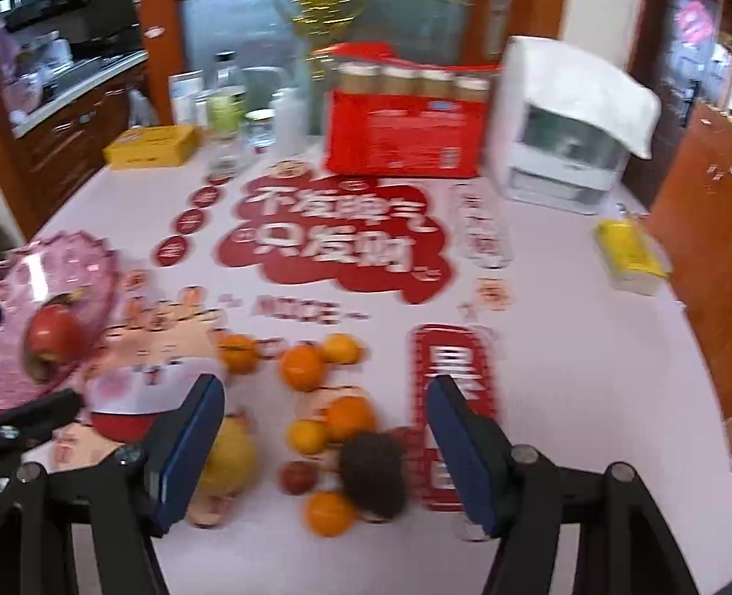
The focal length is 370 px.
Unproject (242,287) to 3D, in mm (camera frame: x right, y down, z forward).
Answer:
(-149, -11, 429)

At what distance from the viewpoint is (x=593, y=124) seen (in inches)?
18.30

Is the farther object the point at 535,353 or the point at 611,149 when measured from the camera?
the point at 611,149

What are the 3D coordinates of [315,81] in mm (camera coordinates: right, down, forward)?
(-95, -454, 675)

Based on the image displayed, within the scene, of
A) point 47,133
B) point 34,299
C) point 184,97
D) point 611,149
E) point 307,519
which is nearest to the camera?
point 307,519

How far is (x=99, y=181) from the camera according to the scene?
1.865ft

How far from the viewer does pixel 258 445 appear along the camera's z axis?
30.7 centimetres

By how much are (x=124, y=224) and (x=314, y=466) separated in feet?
1.53

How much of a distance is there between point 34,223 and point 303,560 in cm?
144.7

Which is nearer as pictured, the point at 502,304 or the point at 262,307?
the point at 262,307

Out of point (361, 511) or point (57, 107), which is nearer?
point (361, 511)

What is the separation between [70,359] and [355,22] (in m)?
0.73

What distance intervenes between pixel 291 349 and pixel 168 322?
0.16 metres

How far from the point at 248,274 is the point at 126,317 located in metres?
0.17

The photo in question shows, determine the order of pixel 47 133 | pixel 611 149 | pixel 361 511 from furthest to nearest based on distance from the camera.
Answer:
pixel 47 133 > pixel 611 149 > pixel 361 511

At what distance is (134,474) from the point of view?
0.212ft

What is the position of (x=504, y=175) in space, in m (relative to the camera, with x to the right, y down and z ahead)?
(0.251, -0.212, 0.599)

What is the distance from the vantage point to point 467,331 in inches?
16.63

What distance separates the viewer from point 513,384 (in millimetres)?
379

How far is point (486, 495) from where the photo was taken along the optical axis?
0.07 meters

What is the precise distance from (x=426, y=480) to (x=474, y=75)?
61.4 centimetres

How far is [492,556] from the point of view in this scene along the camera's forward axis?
25.5 centimetres

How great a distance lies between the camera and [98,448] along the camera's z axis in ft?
0.88
